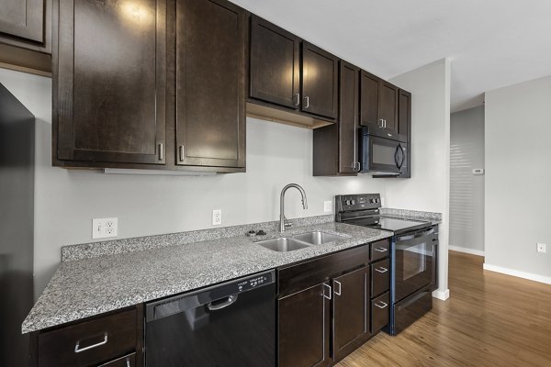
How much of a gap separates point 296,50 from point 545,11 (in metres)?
2.03

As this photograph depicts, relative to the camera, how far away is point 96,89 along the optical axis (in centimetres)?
111

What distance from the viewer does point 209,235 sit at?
5.75ft

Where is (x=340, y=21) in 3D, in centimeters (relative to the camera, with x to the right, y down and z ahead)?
(55, -137, 206)

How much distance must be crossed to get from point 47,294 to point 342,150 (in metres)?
2.09

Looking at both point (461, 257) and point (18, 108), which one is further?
point (461, 257)

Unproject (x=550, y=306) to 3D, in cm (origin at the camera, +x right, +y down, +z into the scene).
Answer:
(293, 132, 259)

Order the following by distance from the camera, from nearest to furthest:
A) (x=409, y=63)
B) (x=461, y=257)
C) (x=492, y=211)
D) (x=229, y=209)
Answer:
1. (x=229, y=209)
2. (x=409, y=63)
3. (x=492, y=211)
4. (x=461, y=257)

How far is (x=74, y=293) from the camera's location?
3.08 ft

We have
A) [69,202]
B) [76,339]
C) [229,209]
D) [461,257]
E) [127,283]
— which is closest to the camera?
[76,339]

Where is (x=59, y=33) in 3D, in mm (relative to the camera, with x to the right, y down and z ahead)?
(-921, -639, 1034)

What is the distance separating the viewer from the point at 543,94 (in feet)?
10.4

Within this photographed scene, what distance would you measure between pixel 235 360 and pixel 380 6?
100 inches

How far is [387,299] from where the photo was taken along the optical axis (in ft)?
6.80

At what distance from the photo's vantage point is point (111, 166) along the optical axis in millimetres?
1152

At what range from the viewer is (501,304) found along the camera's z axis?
2.65 m

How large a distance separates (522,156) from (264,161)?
3710 millimetres

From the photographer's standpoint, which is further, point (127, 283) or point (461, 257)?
point (461, 257)

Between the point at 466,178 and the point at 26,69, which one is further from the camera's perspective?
the point at 466,178

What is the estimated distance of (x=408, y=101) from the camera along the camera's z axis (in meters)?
2.95

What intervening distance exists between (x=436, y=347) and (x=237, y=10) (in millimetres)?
2905

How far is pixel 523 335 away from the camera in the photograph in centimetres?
212

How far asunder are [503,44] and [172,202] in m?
3.42
